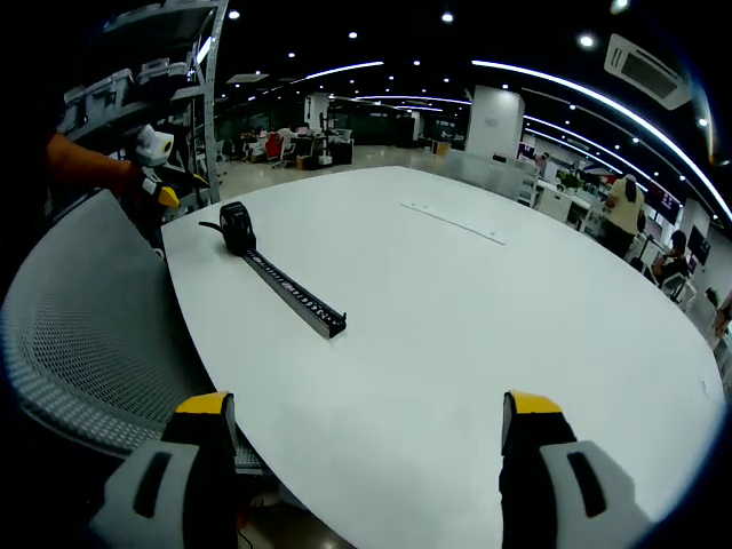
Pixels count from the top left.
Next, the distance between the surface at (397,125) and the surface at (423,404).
Straight line: 684.4 centimetres.

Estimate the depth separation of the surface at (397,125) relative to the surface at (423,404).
525.8 centimetres, approximately.

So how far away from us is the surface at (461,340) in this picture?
I'd estimate 27.0 centimetres.

